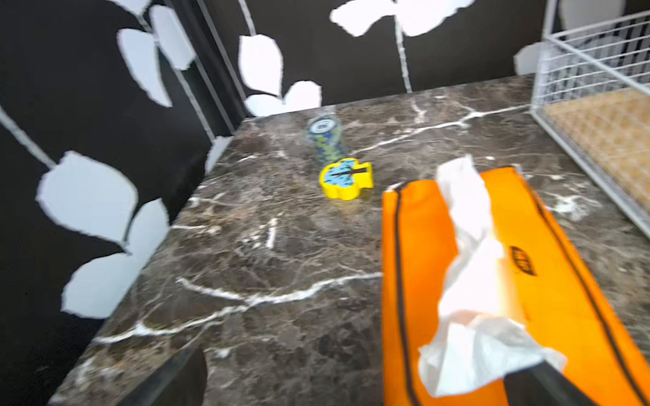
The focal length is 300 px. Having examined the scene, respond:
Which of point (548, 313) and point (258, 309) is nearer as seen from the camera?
point (548, 313)

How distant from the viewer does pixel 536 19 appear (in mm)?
371

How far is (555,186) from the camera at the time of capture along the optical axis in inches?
9.64

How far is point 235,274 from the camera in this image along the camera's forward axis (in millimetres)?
283

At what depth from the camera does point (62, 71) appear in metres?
0.31

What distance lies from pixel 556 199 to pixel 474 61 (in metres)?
0.27

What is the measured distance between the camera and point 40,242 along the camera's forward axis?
28.6 centimetres

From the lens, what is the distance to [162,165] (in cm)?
40.9

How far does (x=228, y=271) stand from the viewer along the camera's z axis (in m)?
0.29

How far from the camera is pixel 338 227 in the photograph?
0.940 feet

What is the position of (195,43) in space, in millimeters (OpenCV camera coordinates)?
(-190, -223, 463)

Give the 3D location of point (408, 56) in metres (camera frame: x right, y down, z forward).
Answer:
(0.127, -0.208, 0.437)

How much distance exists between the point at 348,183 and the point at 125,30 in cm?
31.1

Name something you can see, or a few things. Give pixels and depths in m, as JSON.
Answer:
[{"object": "small bottle", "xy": [325, 138], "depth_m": 0.317}, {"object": "orange-and-white box", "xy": [563, 301], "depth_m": 0.110}, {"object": "small yellow toy", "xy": [347, 180], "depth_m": 0.308}]

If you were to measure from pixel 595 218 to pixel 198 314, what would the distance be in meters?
0.32

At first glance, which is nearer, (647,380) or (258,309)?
(647,380)

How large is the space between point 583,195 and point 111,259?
0.45m

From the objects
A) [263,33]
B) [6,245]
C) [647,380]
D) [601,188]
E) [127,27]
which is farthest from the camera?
[263,33]
